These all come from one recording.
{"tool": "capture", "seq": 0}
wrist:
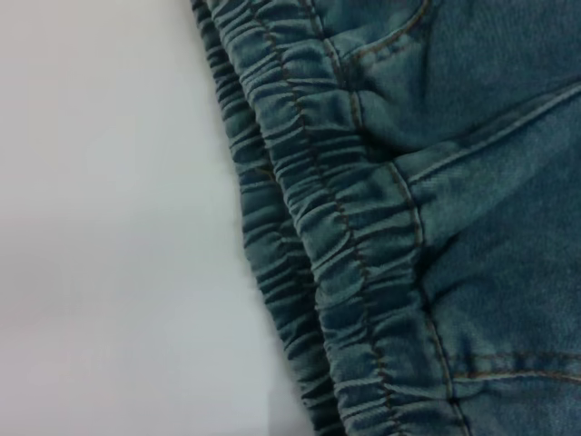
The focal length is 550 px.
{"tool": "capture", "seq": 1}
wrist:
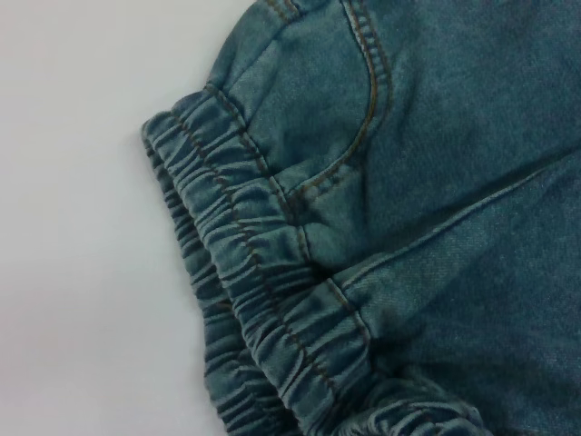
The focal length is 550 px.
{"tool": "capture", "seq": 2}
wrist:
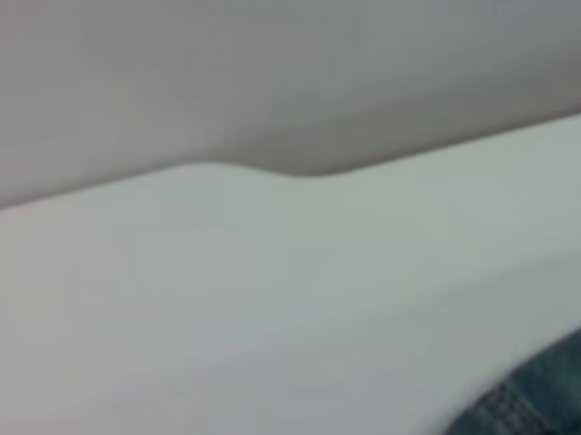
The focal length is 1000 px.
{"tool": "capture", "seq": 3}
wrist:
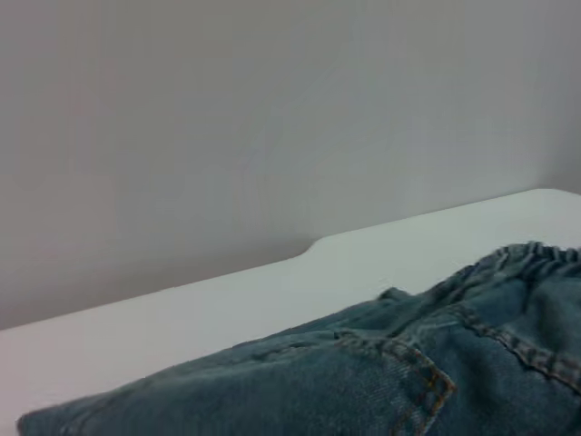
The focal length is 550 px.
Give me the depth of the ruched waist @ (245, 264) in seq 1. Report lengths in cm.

Estimated at 23 centimetres.

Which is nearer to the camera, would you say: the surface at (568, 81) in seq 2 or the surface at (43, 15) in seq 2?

The surface at (43, 15) in seq 2, it seems.

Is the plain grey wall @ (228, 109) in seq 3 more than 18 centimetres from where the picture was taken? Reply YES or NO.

YES.

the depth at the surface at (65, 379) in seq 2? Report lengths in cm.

It's roughly 34 centimetres from the lens.

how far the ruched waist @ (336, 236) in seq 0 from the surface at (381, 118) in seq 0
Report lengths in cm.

The distance is about 5 centimetres.

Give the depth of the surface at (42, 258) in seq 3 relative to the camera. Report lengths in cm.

35 centimetres.

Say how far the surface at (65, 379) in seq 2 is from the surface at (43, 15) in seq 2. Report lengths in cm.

Around 12 centimetres.

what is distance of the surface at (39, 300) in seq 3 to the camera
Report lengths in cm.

About 36 centimetres from the camera.

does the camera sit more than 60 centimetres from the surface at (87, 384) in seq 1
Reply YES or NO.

NO.

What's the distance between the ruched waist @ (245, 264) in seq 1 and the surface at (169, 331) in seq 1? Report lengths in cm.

It's about 5 centimetres.

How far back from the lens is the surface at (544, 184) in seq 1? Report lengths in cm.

About 24 centimetres from the camera.

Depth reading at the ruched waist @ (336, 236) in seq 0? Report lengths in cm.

It's roughly 20 centimetres from the lens.

